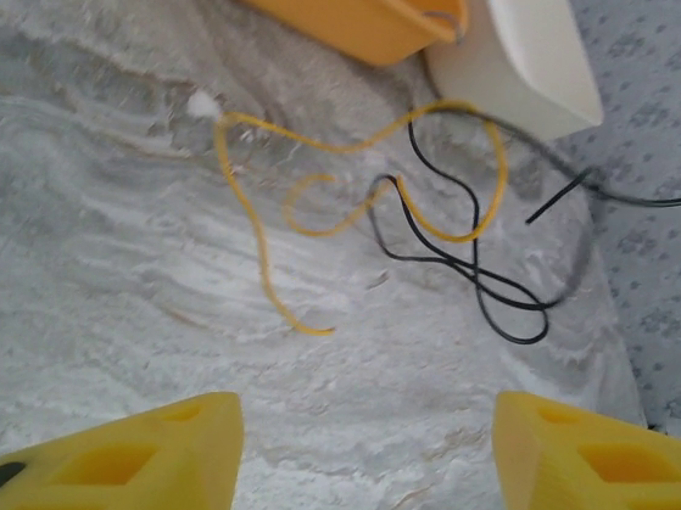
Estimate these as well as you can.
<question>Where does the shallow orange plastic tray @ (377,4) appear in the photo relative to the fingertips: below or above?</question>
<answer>above</answer>
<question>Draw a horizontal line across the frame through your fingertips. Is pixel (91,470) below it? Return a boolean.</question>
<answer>true</answer>
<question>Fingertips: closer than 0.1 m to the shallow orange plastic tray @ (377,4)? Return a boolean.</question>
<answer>false</answer>
